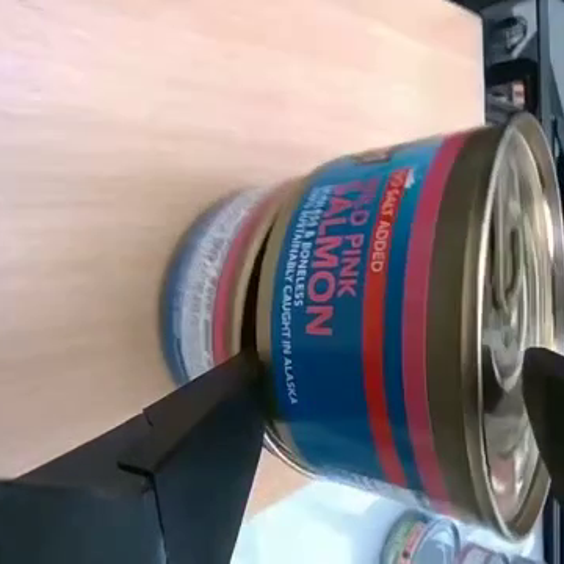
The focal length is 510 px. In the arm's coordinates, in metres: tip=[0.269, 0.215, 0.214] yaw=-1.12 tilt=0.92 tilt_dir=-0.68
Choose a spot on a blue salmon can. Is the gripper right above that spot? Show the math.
Blue salmon can: at (412, 284)
Spot straight below the gripper: (392, 375)
Gap right in the image ≈ -0.016 m, ignoring height (the point only appears right of the landing spot because of the viewpoint)
Gap up in the image ≈ 0.020 m
Image right, in the arm's axes = (cos(yaw), sin(yaw)) = (cos(-1.12), sin(-1.12)) = (0.436, -0.900)
Image up, in the arm's axes = (-sin(yaw), cos(yaw)) = (0.900, 0.436)
Move = gap right × image right + gap up × image up = -0.016 × (0.436, -0.900) + 0.020 × (0.900, 0.436) = (0.011, 0.023) m
New position = tip + move = (0.269, 0.215) + (0.011, 0.023) = (0.280, 0.238) m
Length of the move = √(0.011² + 0.023²) = 0.025 m
Lined up (within 0.02 m)? 0.025 ≥ 0.02, so no
